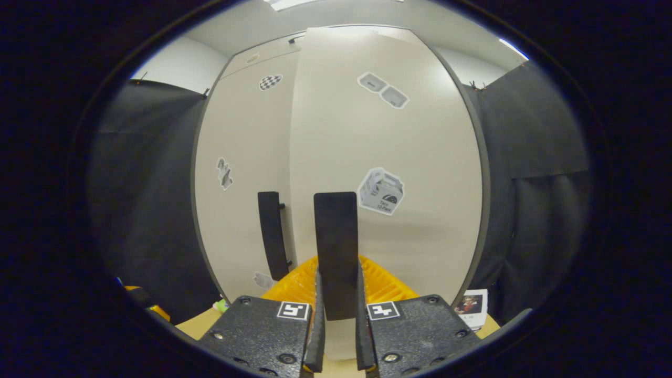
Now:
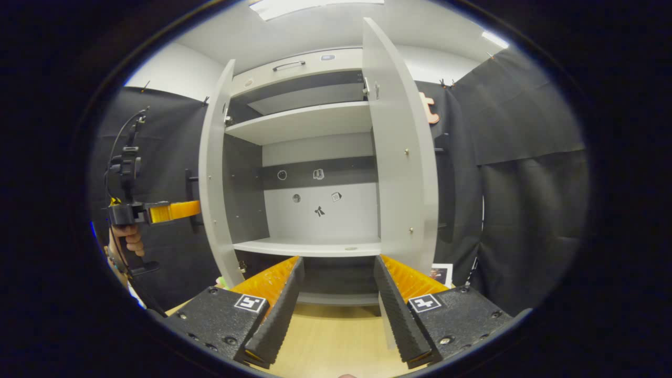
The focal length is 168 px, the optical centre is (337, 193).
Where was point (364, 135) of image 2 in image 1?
hidden
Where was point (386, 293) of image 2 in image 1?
on the gripper
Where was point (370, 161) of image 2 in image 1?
hidden
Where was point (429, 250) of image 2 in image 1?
moved
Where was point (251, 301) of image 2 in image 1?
on the gripper
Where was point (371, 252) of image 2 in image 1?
hidden
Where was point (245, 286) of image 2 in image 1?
on the gripper
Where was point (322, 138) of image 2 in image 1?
hidden
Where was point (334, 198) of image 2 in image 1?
hidden
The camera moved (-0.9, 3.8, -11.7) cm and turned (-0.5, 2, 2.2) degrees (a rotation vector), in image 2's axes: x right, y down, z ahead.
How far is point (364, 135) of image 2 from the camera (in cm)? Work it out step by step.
Same point in image 1: hidden, so can't triangulate
Depth by eye ≈ 57.7 cm
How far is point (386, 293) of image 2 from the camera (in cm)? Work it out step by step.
Same point in image 1: it moves with the camera, so can't triangulate
Depth by eye ≈ 9.4 cm
